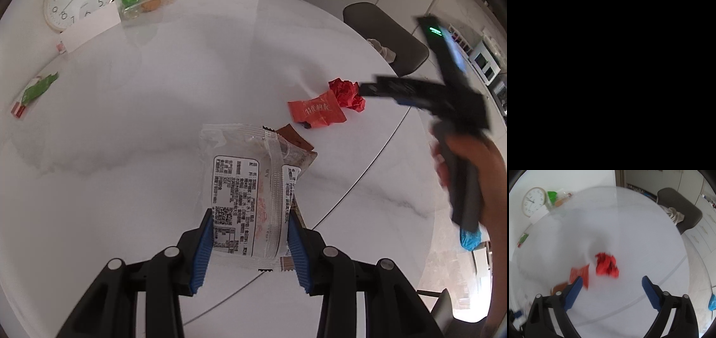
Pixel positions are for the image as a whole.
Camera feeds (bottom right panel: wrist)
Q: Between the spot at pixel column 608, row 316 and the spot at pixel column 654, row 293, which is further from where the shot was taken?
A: The spot at pixel column 608, row 316
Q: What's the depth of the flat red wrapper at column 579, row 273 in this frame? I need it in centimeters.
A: 16.3cm
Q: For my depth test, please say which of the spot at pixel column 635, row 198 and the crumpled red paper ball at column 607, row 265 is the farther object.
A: The spot at pixel column 635, row 198
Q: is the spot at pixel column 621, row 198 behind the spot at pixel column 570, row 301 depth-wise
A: Yes
